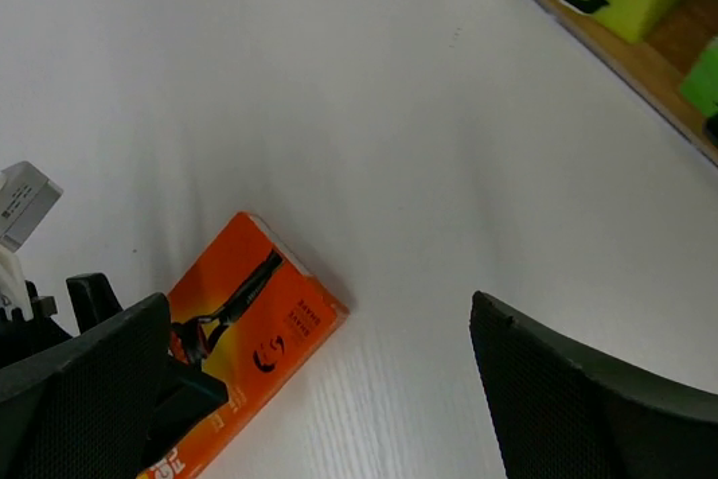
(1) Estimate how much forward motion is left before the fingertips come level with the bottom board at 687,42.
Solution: 17.5 cm
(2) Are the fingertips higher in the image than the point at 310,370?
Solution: yes
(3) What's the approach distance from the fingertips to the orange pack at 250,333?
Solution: 9.1 cm
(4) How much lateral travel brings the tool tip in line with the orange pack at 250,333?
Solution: left 4.4 cm
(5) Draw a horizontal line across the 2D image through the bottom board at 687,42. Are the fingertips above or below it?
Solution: below
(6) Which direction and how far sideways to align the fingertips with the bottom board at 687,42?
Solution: right 19.8 cm
